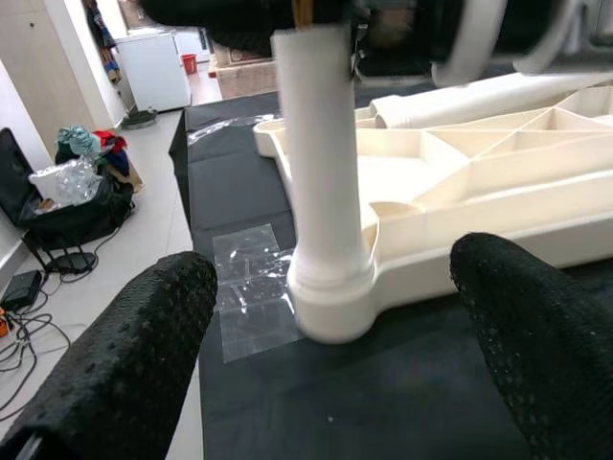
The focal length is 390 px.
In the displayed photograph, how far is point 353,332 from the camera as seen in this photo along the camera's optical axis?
0.816 feet

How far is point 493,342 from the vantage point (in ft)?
0.267

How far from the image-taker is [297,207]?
0.226 metres

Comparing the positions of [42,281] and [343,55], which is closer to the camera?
[343,55]

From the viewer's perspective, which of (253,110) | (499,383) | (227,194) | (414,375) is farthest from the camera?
(253,110)

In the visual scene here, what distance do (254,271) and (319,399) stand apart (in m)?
0.139

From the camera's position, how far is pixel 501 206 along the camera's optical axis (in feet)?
0.841

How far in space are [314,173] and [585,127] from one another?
373 millimetres

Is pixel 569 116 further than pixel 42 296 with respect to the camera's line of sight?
No

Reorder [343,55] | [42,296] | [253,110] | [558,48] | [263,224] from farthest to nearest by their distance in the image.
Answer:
[42,296]
[253,110]
[263,224]
[343,55]
[558,48]

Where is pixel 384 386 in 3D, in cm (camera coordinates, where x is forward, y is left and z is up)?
(22.4, -4.2, -9.1)

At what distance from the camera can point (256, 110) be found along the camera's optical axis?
2.531 feet

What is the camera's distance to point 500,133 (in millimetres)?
422

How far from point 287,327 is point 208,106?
0.698 meters

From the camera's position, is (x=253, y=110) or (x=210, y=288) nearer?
(x=210, y=288)

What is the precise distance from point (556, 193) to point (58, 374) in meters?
0.299

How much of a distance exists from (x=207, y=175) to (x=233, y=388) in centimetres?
35.1

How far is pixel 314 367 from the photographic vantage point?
0.791ft

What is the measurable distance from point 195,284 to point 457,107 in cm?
52.5

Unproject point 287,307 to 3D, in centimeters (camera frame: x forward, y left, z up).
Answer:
(29.1, 1.7, -5.8)

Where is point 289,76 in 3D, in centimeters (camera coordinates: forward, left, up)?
(18.3, 1.0, 7.2)

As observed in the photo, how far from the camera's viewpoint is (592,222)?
26.6cm

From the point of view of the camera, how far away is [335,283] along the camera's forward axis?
0.233 meters
